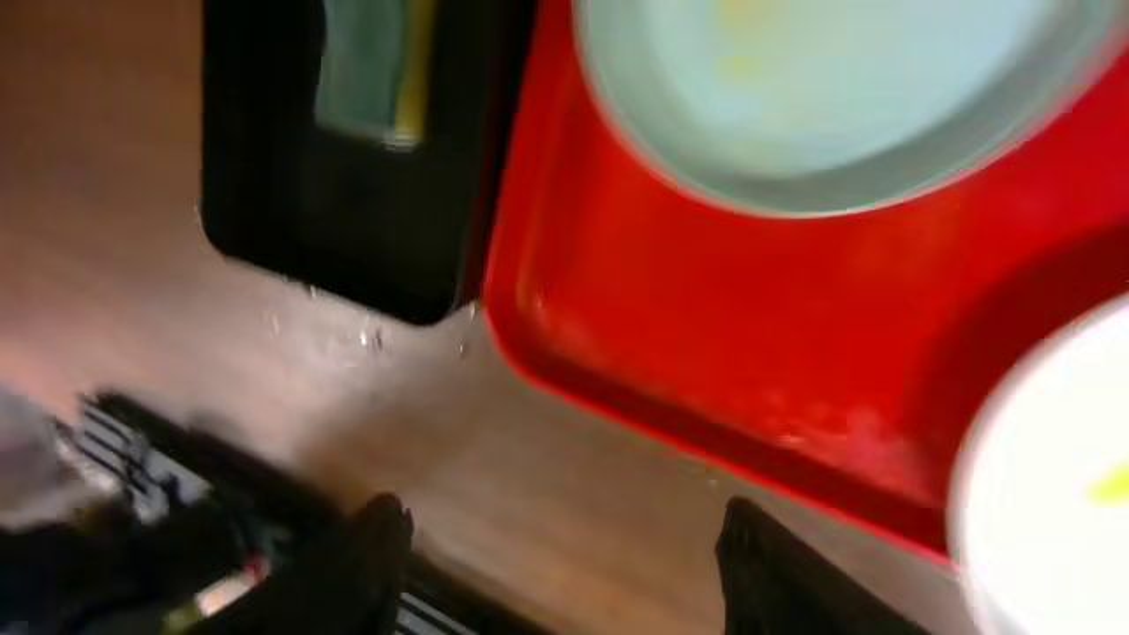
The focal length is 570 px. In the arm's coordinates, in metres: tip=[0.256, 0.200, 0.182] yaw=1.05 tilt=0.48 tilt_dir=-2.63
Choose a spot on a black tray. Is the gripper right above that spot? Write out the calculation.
Black tray: pixel (350, 214)
Where the gripper would land: (729, 321)
Offset right in the picture ≈ -0.226 m
Offset up in the picture ≈ 0.047 m
Picture right, in the arm's axes = (cos(yaw), sin(yaw)) = (cos(1.05), sin(1.05)) = (0.498, 0.867)
Picture up, in the arm's axes = (-sin(yaw), cos(yaw)) = (-0.867, 0.498)
Move = offset right × picture right + offset up × picture up = -0.226 × (0.498, 0.867) + 0.047 × (-0.867, 0.498) = (-0.153, -0.173) m
New position = tip + move = (0.256, 0.200) + (-0.153, -0.173) = (0.103, 0.027) m
Distance to move = √((-0.153)² + (-0.173)²) = 0.231 m
Lined up (within 0.02 m)? 0.231 ≥ 0.02, so no
